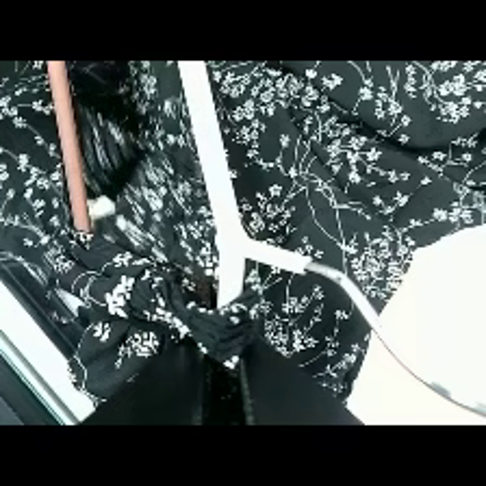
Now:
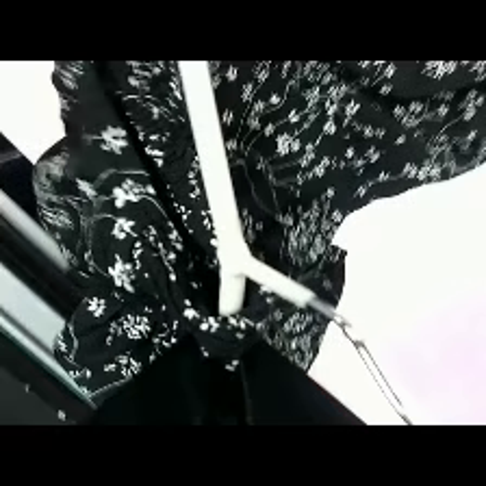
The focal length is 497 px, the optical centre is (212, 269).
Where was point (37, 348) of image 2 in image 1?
[47, 392]
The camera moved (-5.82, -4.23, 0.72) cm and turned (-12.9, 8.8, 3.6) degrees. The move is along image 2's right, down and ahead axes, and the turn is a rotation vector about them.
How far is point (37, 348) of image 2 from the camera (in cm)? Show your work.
Match in image 1: (47, 392)
Lens distortion: small
Corrected for the turn = (47, 392) rotated by (12.9, -8.8, -3.6) degrees = (-31, 294)
Shift in x = -31 - 37 = -68 px
Pixels from centre = -31 - 212 = -243 px
Depth = (focal length · move right - pixels from centre · move ahead) / shift = (497 · (-5.82) - (-243) · 0.72) / (-68) = (-2892.54 - (-174.96)) / (-68) = -2717.58 / (-68) = 40.0 cm
